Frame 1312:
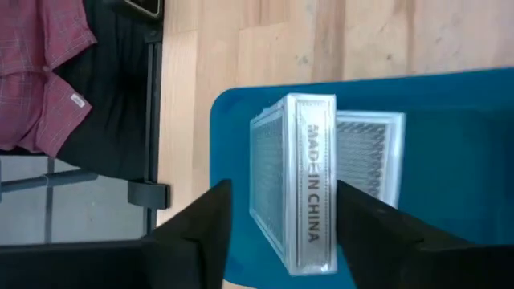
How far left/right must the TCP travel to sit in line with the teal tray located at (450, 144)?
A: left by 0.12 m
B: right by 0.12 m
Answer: B: right by 0.12 m
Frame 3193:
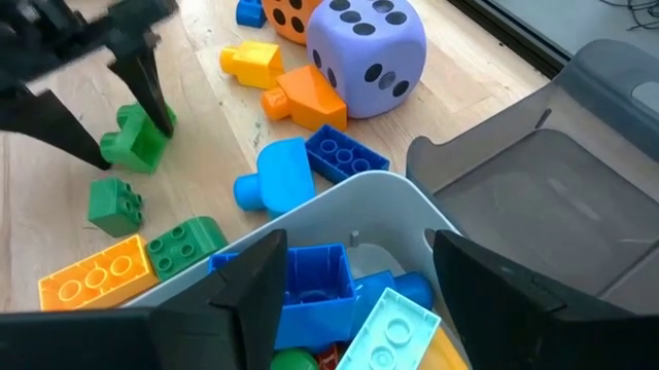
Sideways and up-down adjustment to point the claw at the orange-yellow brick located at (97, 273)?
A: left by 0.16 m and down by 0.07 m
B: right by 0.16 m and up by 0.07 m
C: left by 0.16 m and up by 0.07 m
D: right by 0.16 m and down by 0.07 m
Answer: A: left by 0.16 m and down by 0.07 m
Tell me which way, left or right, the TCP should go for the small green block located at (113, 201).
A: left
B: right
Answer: A: left
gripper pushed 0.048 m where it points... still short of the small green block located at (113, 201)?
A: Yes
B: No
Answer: A: Yes
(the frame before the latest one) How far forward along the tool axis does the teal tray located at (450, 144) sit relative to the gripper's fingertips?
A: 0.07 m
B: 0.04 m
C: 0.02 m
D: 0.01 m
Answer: A: 0.07 m
